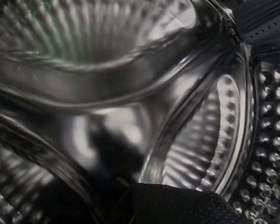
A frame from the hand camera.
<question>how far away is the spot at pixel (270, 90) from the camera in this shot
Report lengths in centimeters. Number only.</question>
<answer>20</answer>
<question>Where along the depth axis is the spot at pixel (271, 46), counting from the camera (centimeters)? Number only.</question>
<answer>17</answer>
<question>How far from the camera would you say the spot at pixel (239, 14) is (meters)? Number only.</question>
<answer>0.18</answer>
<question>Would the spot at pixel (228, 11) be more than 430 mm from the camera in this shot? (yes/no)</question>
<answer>no</answer>
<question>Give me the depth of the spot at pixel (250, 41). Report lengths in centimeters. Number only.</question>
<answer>17</answer>
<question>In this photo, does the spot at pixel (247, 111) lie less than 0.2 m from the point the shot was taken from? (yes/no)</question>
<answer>no</answer>
